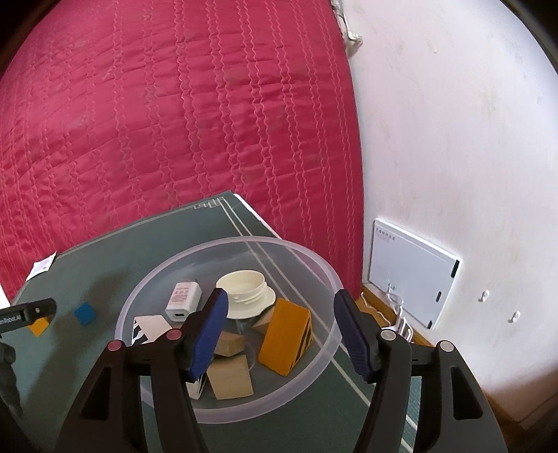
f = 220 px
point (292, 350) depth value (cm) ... 14.6
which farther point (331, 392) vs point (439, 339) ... point (439, 339)
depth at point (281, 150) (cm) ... 62.4
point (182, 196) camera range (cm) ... 56.1
